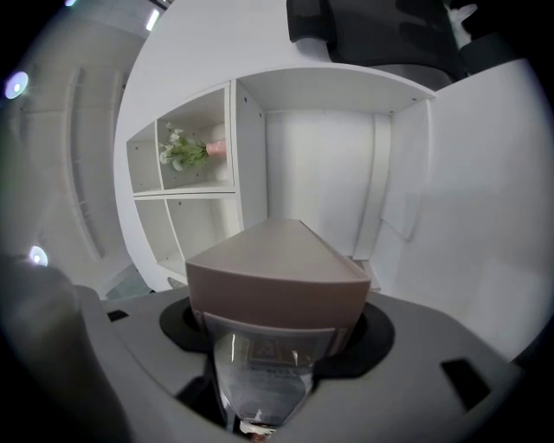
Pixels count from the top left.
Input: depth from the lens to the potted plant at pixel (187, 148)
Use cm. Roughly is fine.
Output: 36 cm.
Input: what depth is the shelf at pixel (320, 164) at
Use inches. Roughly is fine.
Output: 19 in.
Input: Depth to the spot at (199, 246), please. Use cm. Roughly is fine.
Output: 60 cm.
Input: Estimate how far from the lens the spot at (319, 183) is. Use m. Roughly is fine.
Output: 0.51 m.
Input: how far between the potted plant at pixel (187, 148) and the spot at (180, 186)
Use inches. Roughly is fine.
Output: 7 in.
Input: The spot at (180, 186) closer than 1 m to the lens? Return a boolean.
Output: True
